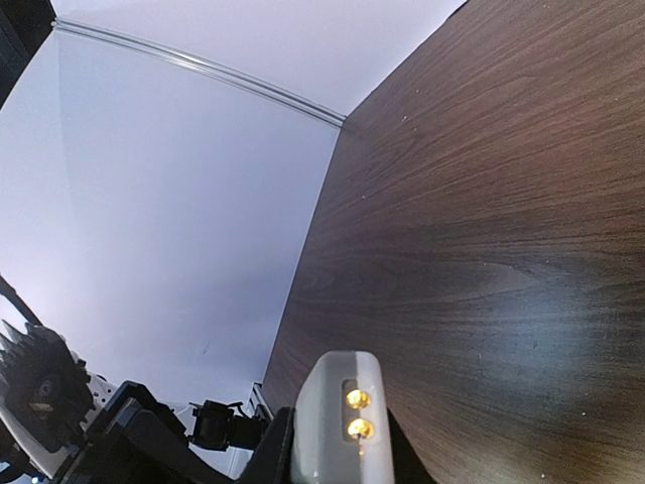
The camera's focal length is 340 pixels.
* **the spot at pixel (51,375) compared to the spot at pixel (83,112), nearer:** the spot at pixel (51,375)
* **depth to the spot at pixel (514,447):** 15.9 cm
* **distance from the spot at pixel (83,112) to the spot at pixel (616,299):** 103.2 cm
